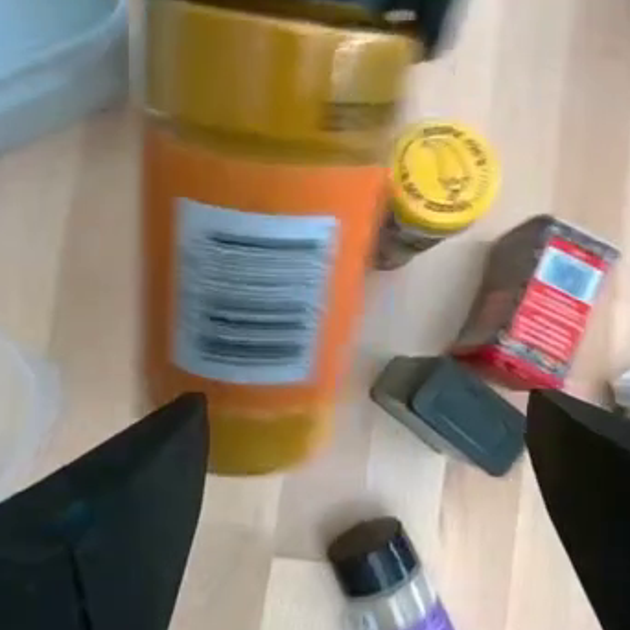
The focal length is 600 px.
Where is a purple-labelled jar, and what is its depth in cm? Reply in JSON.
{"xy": [398, 610], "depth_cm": 29.6}
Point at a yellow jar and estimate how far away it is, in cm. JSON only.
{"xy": [446, 174], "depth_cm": 24.9}
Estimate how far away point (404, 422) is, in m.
0.333
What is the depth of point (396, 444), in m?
0.347
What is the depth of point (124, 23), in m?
0.276
